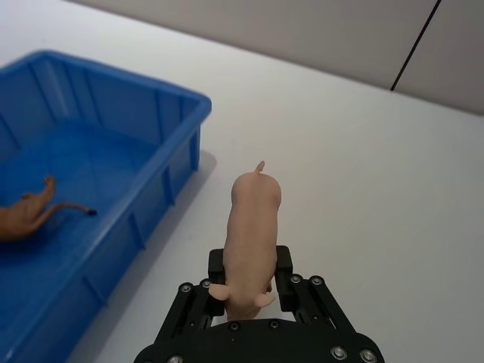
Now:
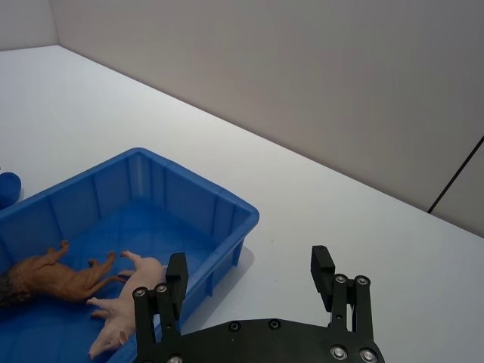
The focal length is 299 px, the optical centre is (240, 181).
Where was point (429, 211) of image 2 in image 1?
[392, 88]
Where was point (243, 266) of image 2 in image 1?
[205, 170]
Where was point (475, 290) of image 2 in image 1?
[442, 153]
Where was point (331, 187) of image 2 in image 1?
[288, 80]
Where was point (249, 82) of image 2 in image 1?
out of view
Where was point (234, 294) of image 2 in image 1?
[201, 199]
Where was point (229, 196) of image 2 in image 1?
[171, 87]
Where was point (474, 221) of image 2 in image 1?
[435, 91]
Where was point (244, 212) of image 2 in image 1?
[192, 101]
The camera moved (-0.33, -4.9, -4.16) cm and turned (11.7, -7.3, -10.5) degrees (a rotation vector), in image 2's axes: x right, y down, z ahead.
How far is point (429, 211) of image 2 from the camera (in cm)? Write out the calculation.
In image 1: (392, 88)
Lens distortion: small
Without the rotation = (392, 88) rotated by (-11.7, 7.3, 10.5) degrees = (447, 181)
Parallax in y = 181 - 211 = -30 px
Pixels from centre = 181 - 181 = 0 px
Depth = (focal length * move down - pixels from centre * move ahead) / parallax = (299 * (-4.9) - 0 * (-4.16)) / (-30) = (-1465.1 - 0) / (-30) = -1465.1 / (-30) = 48.8 cm
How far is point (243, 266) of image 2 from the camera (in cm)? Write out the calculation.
In image 1: (205, 170)
Lens distortion: small
Without the rotation = (205, 170) rotated by (-11.7, 7.3, 10.5) degrees = (240, 228)
Parallax in y = 228 - 266 = -38 px
Pixels from centre = 228 - 181 = 47 px
Depth = (focal length * move down - pixels from centre * move ahead) / parallax = (299 * (-4.9) - 47 * (-4.16)) / (-38) = (-1465.1 - (-195.52)) / (-38) = -1269.58 / (-38) = 33.4 cm
